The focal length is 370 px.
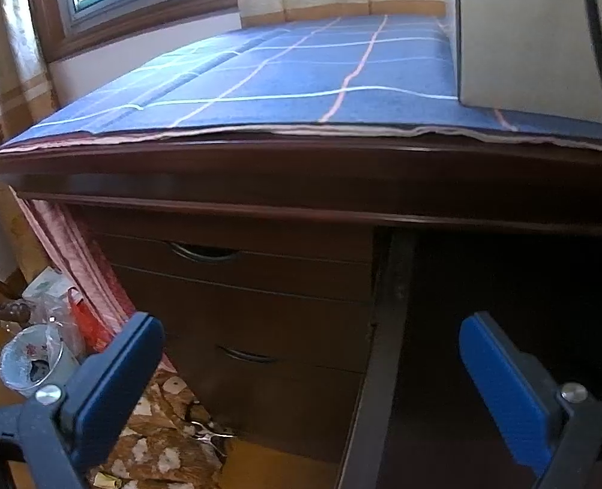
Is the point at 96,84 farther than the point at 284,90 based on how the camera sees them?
Yes

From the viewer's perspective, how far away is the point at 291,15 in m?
0.629

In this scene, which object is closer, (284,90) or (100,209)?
(284,90)

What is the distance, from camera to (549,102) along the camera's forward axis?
0.153m

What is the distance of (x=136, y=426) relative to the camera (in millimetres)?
649

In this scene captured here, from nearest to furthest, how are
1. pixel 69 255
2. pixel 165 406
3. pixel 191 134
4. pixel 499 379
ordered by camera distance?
pixel 499 379 → pixel 191 134 → pixel 69 255 → pixel 165 406

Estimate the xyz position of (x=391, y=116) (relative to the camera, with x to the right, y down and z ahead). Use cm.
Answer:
(4.4, -6.2, 16.6)

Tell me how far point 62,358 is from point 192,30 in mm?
830

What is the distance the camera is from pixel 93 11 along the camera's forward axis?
810mm

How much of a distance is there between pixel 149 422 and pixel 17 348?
44.6cm

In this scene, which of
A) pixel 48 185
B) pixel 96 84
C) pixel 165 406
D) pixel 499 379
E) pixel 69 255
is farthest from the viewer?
pixel 96 84

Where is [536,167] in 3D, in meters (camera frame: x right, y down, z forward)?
(0.104, -0.032, 0.136)

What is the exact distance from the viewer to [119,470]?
59.1 centimetres

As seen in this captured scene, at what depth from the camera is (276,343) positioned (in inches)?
14.68

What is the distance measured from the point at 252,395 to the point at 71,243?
0.320m

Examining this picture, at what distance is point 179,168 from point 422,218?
5.30 inches

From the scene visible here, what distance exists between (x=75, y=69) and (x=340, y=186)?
3.744 ft

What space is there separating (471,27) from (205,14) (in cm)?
74.5

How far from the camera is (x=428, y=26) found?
43.0 centimetres

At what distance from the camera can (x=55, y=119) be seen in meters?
0.296

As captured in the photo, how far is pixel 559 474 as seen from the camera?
0.142ft

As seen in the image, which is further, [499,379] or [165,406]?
[165,406]

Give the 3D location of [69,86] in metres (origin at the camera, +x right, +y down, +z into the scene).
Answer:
(-0.768, -0.496, 0.948)
